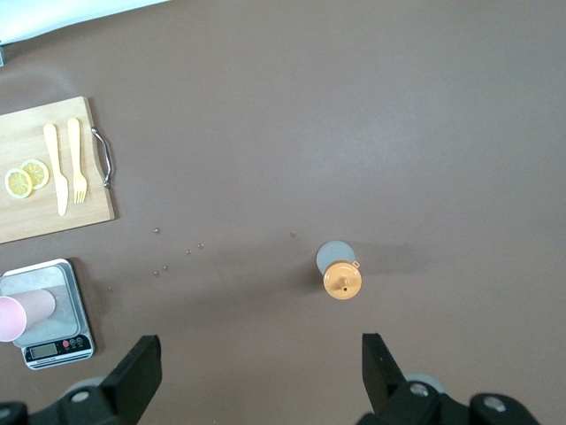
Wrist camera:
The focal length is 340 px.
Which one is deeper in the image, the spot at pixel x=202, y=289 or the spot at pixel x=133, y=401?
[A] the spot at pixel x=202, y=289 [B] the spot at pixel x=133, y=401
Answer: [A] the spot at pixel x=202, y=289
Can you tell how far the spot at pixel x=329, y=27 is from the camera?
[A] 30.3cm [B] 60.6cm
Answer: [B] 60.6cm
I'd like the distance from the camera to the spot at pixel x=158, y=235.
[A] 33.3cm [B] 66.1cm [C] 46.9cm
Answer: [B] 66.1cm
In this picture, how far from the camera is the spot at pixel x=355, y=145?
[A] 117.1cm [B] 61.8cm
Answer: [B] 61.8cm
How far is the spot at pixel x=103, y=153 from me, looking through this camera?
[A] 39.6cm [B] 24.0cm [C] 107.7cm [D] 65.3cm
Answer: [D] 65.3cm
How far into the scene is the spot at pixel x=179, y=356, counting from the camera?
[A] 33.9cm [B] 67.5cm [C] 17.0cm [D] 8.6cm
Answer: [B] 67.5cm
In three-dimensional space, how far apart are the spot at pixel x=329, y=27 and the spot at pixel x=202, y=289?
[A] 53.5cm [B] 24.5cm
Answer: [A] 53.5cm
